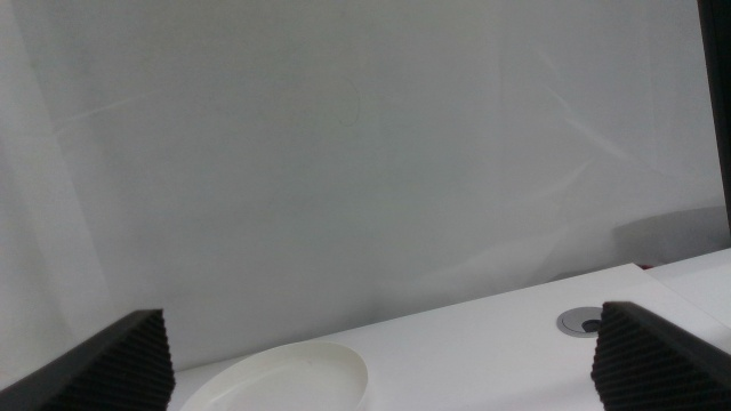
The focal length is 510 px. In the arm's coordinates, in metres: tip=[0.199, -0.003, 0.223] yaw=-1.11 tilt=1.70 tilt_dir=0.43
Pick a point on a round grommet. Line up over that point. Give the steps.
Round grommet: pixel (583, 323)
Going straight down, the gripper lands: below the image
Error right in the image ≈ 0.163 m
Error up in the image ≈ 0.364 m
Image right, in the arm's axes = (cos(yaw), sin(yaw)) = (cos(-1.11), sin(-1.11)) = (0.445, -0.896)
Image up, in the arm's axes = (-sin(yaw), cos(yaw)) = (0.896, 0.445)
Move = error right * image right + error up * image up = 0.163 * (0.445, -0.896) + 0.364 * (0.896, 0.445) = (0.399, 0.016) m
New position = tip + move = (0.199, -0.003) + (0.399, 0.016) = (0.598, 0.013) m
Length of the move = sqrt(0.399^2 + 0.016^2) = 0.399 m
Lined up to begin with (within 0.02 m)? 0.399 >= 0.02, so no
